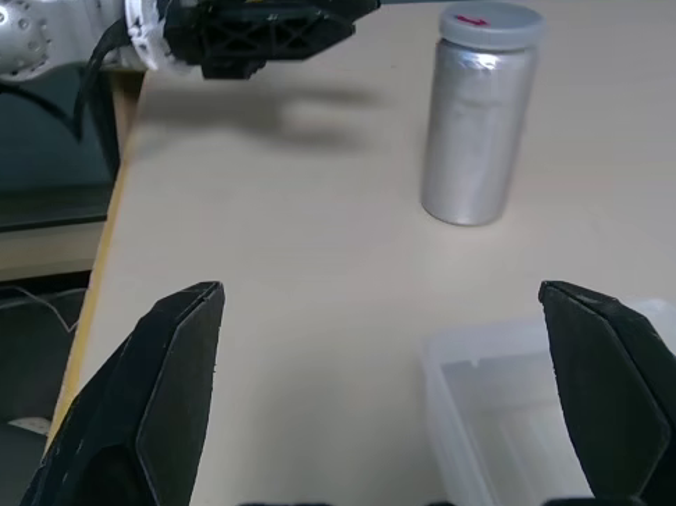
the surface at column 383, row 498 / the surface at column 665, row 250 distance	23cm
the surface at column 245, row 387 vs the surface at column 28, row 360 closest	The surface at column 245, row 387
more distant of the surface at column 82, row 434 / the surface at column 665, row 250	The surface at column 665, row 250
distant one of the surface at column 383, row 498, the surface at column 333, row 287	The surface at column 333, row 287
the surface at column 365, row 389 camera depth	22cm
